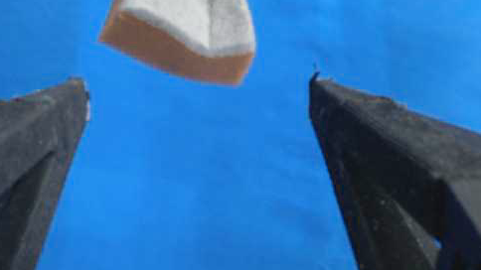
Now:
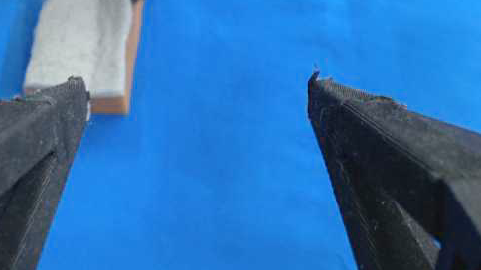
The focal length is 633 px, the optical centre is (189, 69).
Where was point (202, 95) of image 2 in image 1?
[196, 94]
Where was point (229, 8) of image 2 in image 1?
hidden
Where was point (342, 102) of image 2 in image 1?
on the gripper
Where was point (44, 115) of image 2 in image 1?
on the gripper
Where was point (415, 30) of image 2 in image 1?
[410, 36]
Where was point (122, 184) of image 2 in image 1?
[114, 182]
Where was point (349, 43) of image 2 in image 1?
[344, 46]
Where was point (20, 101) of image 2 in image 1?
on the gripper
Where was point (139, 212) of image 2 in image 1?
[130, 212]
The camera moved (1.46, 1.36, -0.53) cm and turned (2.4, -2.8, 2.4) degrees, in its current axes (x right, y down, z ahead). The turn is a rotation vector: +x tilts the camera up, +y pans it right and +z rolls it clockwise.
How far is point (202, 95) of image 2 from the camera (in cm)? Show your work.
Same point in image 1: (196, 94)
Lens distortion: small
With the camera's turn undone = (196, 94) rotated by (-2.4, 2.8, -2.4) degrees = (229, 120)
Parallax in x = 229 - 202 = 27 px
Pixels from centre = 229 - 189 = 40 px
Depth = (focal length · move right - pixels from centre · move ahead) / parallax = (633 · 1.46 - 40 · (-0.53)) / 27 = (924.18 - (-21.2)) / 27 = 945.38 / 27 = 35.0 cm
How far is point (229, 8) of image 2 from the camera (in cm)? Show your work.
Same point in image 1: hidden, so can't triangulate
Depth by eye ≈ 38.6 cm
